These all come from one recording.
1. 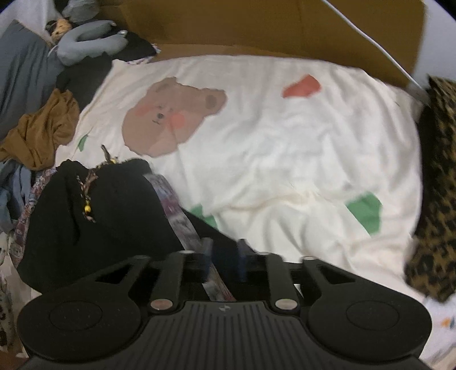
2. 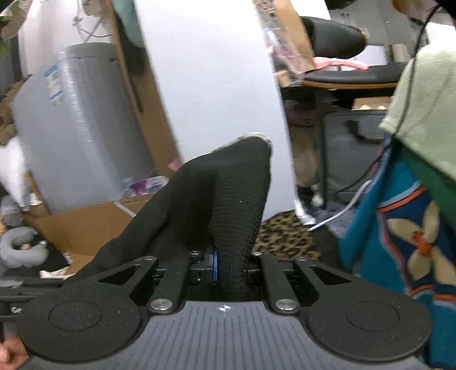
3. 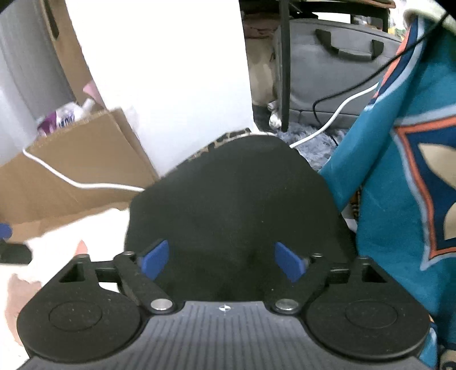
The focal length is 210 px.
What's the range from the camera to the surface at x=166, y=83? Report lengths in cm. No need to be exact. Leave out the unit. 28
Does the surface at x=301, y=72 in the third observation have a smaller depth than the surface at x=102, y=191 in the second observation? yes
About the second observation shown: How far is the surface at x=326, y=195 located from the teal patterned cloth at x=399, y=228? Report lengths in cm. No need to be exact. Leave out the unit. 46
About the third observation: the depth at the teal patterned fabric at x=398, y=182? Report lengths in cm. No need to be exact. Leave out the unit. 16
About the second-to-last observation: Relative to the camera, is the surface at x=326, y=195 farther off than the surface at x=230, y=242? yes
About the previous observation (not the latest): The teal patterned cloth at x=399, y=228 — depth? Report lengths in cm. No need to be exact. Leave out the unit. 22
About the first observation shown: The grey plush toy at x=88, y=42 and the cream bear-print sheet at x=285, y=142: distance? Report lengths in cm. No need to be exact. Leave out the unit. 74
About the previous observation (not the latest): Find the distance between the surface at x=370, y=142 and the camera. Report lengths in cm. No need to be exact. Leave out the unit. 54
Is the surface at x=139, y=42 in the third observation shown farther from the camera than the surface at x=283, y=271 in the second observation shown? yes
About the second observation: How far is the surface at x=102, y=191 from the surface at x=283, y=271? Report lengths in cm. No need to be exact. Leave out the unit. 74
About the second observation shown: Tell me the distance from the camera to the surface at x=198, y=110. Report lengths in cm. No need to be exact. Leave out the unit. 43
